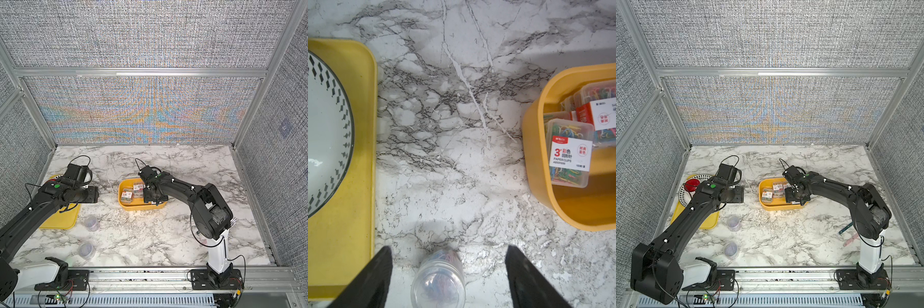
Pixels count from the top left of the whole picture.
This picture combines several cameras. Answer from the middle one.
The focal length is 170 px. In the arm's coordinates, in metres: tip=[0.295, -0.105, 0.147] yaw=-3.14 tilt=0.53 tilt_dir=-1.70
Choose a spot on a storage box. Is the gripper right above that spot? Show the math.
Storage box: pixel (538, 160)
Going straight down, the gripper lands at: (439, 202)
Offset right in the image ~ 0.107 m
Offset up in the image ~ 0.053 m
Image right, in the arm's axes = (cos(yaw), sin(yaw)) = (cos(-3.14), sin(-3.14)) = (-1.000, -0.002)
Image up, in the arm's axes = (-sin(yaw), cos(yaw)) = (0.002, -1.000)
Move = offset right * image right + offset up * image up = 0.107 * (-1.000, -0.002) + 0.053 * (0.002, -1.000) = (-0.107, -0.053) m
New position = tip + move = (0.295, -0.105) + (-0.107, -0.053) = (0.188, -0.158) m
Distance to move = sqrt((-0.107)**2 + (-0.053)**2) = 0.119 m
Lined up (within 0.02 m)? 0.119 >= 0.02, so no
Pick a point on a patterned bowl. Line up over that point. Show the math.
Patterned bowl: pixel (322, 80)
Going straight down, the gripper lands at: (439, 202)
Offset right in the image ~ -0.138 m
Offset up in the image ~ 0.141 m
Image right, in the arm's axes = (cos(yaw), sin(yaw)) = (cos(-3.14), sin(-3.14)) = (-1.000, -0.002)
Image up, in the arm's axes = (-sin(yaw), cos(yaw)) = (0.002, -1.000)
Move = offset right * image right + offset up * image up = -0.138 * (-1.000, -0.002) + 0.141 * (0.002, -1.000) = (0.138, -0.141) m
New position = tip + move = (0.295, -0.105) + (0.138, -0.141) = (0.433, -0.246) m
Distance to move = sqrt(0.138**2 + (-0.141)**2) = 0.197 m
Lined up already (within 0.02 m)? 0.197 >= 0.02, so no
